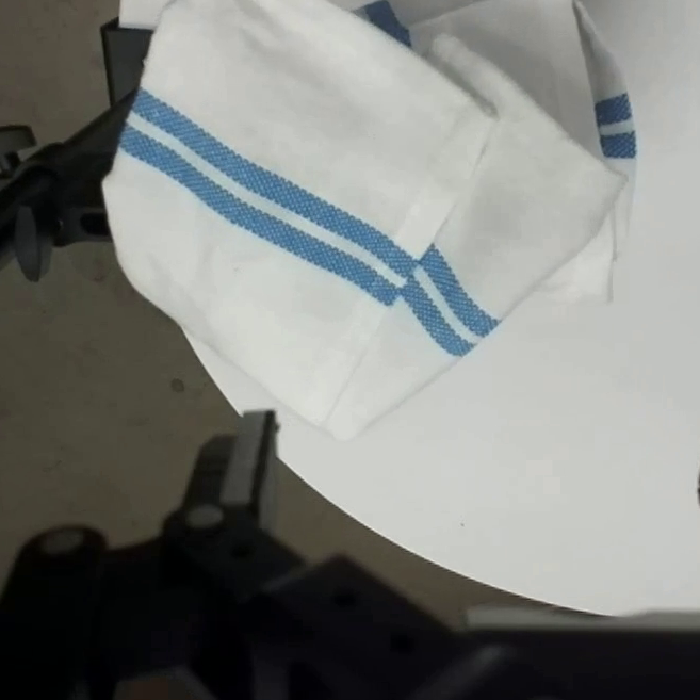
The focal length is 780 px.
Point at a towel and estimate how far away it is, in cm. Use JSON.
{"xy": [351, 191], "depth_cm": 28.0}
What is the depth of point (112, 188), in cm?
30.1
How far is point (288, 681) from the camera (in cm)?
9.8
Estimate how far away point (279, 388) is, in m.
0.329
